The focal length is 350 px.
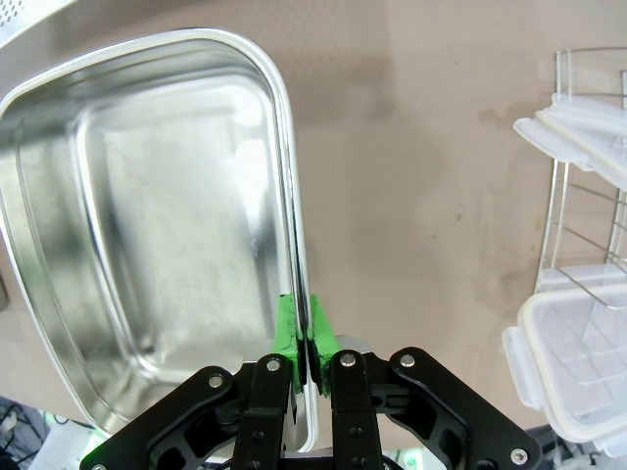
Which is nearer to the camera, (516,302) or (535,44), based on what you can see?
(535,44)

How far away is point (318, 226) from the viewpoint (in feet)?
0.94

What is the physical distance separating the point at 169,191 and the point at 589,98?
37.1 cm

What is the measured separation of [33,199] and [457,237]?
340 mm

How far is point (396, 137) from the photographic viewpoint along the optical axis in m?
0.26

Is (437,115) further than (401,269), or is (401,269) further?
(401,269)

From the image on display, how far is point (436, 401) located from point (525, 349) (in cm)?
18.5

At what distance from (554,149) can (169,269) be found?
0.995 feet

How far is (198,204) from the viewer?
0.897 feet

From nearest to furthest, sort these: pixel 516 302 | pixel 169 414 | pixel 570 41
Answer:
pixel 169 414 < pixel 570 41 < pixel 516 302

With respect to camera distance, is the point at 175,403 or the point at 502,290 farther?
the point at 502,290

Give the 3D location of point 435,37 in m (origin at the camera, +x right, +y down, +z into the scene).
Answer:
(0.092, -0.155, 0.228)

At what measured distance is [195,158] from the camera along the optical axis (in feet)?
0.85

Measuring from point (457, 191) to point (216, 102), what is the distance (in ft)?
0.66

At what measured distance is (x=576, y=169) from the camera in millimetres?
252

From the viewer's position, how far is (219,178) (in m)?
0.27

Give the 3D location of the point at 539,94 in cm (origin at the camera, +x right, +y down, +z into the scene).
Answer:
(18.6, -12.2, 23.5)

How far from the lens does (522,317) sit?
245 mm

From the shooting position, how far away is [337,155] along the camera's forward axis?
0.27 meters

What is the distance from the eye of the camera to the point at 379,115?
0.832 feet

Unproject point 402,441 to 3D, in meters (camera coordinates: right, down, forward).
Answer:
(0.107, 0.240, 0.375)

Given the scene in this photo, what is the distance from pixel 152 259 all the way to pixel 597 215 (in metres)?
0.42

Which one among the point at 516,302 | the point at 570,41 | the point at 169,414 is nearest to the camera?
the point at 169,414
